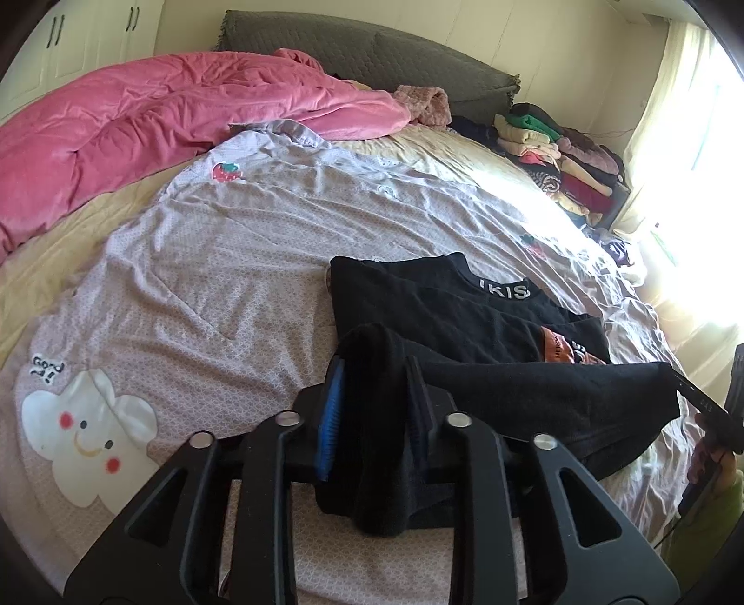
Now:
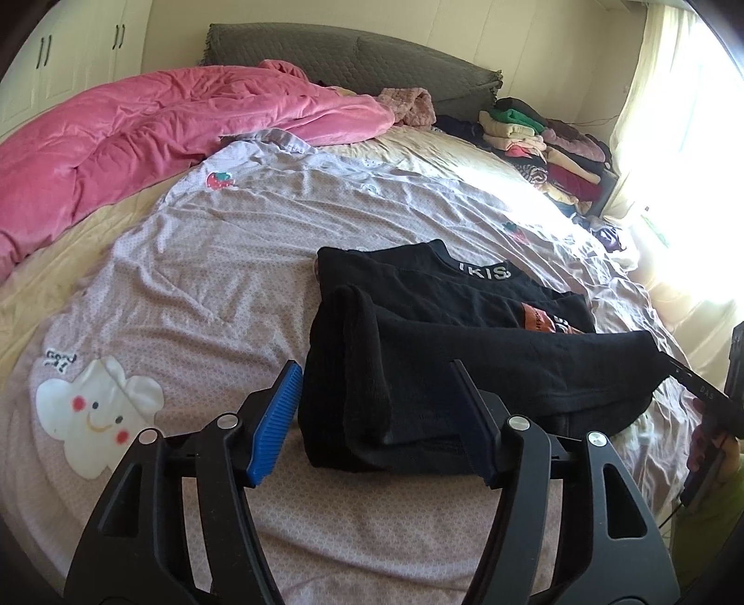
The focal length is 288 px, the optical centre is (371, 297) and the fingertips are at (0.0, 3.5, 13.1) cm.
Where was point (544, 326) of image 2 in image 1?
[563, 353]
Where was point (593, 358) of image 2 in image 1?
[620, 395]
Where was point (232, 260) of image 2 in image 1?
[235, 266]
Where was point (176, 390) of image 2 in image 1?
[170, 417]
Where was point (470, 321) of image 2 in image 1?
[491, 348]
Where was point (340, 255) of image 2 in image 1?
[355, 266]
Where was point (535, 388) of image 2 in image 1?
[563, 433]
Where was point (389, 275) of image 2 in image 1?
[408, 292]
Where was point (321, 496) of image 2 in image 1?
[331, 540]
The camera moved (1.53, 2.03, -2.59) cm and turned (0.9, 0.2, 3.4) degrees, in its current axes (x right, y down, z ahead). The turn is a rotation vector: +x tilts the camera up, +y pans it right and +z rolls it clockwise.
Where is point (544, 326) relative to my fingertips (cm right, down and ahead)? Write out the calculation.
In image 1: (563, 353)
Lens distortion: too large to triangulate
Estimated depth ≈ 29.3 cm
Right of the camera ≈ 20.4 cm
Down from the camera ≈ 3.4 cm
Offset = (right, down, depth) − fingertips = (20.4, 3.4, 29.3) − (0.0, 3.5, 13.1) = (20.4, -0.1, 16.2) cm
If I closed now, would that point be between the fingertips? no
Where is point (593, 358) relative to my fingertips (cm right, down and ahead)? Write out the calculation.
In image 1: (620, 395)
Lens distortion: too large to triangulate
Estimated depth ≈ 21.3 cm
Right of the camera ≈ 21.5 cm
Down from the camera ≈ 5.9 cm
Offset = (right, down, depth) − fingertips = (21.5, 5.9, 21.3) − (0.0, 3.5, 13.1) = (21.5, 2.4, 8.2) cm
If I closed now, would that point be between the fingertips? no
